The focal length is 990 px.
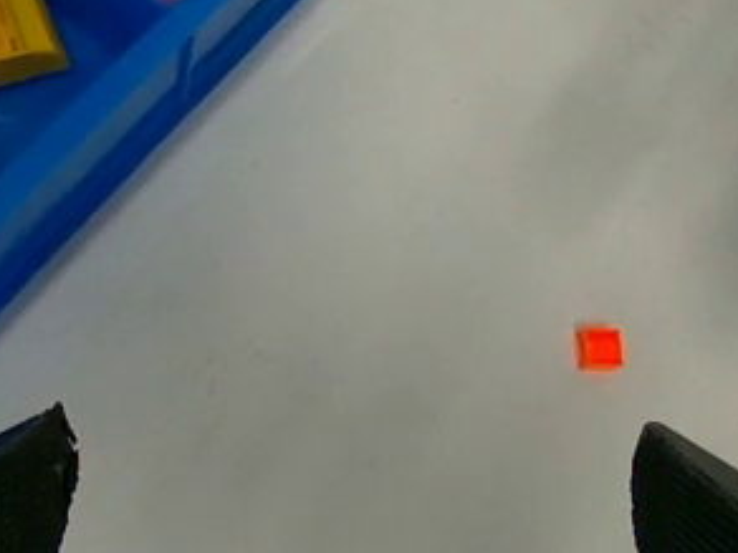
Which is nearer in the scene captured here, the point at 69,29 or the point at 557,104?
the point at 69,29

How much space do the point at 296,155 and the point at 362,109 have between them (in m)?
0.036

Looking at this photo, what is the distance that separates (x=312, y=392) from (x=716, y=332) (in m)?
0.180

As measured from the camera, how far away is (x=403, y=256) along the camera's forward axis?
0.396 m

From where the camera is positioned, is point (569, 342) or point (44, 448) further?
point (569, 342)

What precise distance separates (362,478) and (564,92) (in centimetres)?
19.4

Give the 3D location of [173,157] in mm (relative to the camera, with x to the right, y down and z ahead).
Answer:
(-75, -45, 384)

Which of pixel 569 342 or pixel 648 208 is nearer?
pixel 569 342

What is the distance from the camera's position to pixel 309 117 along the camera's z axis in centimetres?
40.4

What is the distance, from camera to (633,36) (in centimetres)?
45.7

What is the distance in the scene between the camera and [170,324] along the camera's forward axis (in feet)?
1.197

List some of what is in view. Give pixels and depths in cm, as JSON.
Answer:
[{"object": "tiny brick", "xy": [597, 347], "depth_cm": 40.2}]

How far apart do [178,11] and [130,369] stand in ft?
0.419

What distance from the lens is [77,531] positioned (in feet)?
1.103

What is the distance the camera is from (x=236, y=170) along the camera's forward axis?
38.9 cm

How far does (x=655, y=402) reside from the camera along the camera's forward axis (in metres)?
0.406

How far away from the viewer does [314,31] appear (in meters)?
0.416

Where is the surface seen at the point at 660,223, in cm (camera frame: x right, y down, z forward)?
(12.8, -2.3, 43.2)
